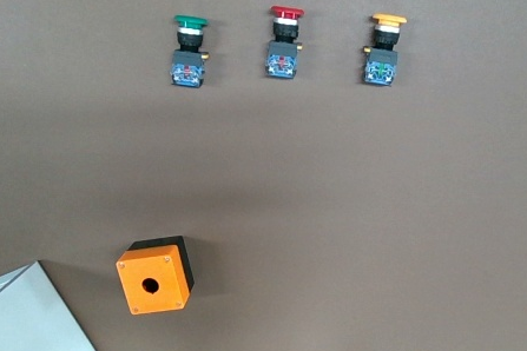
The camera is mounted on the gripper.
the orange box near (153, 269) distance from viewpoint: 57 centimeters
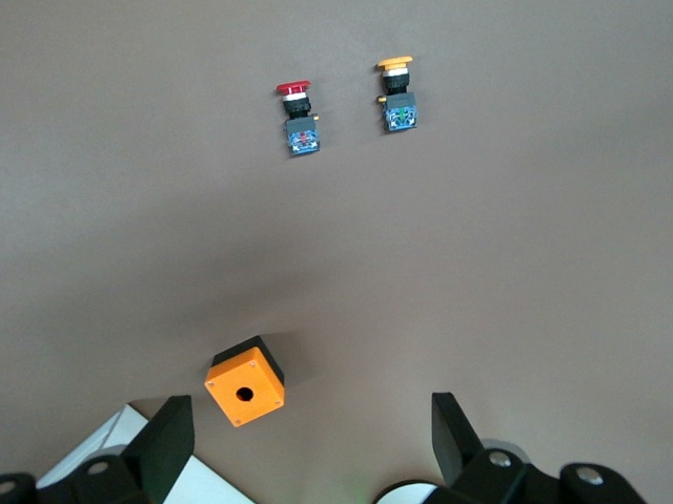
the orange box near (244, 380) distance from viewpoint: 50 centimeters
